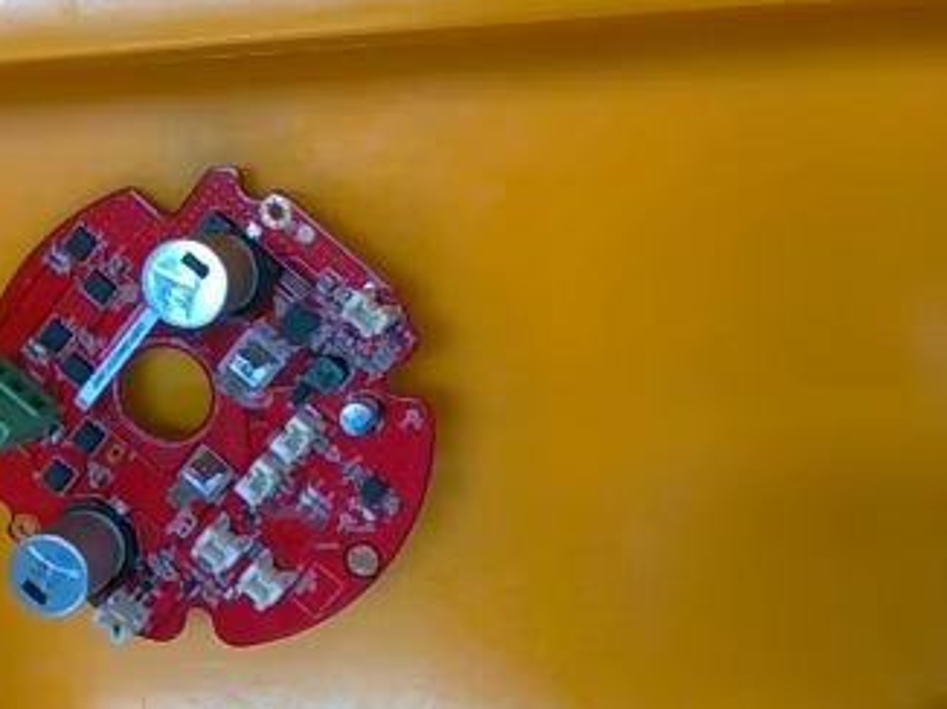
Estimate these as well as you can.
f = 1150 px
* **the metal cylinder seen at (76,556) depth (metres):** 0.209
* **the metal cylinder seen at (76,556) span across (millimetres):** 15
